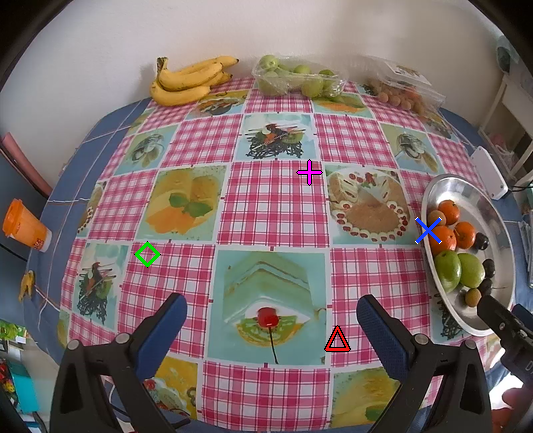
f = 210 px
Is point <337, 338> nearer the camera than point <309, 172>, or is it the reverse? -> point <337, 338>
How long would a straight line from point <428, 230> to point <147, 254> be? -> about 0.363 metres
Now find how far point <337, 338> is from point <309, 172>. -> about 0.201 metres
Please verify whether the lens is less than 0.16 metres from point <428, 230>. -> no
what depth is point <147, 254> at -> about 0.223 metres
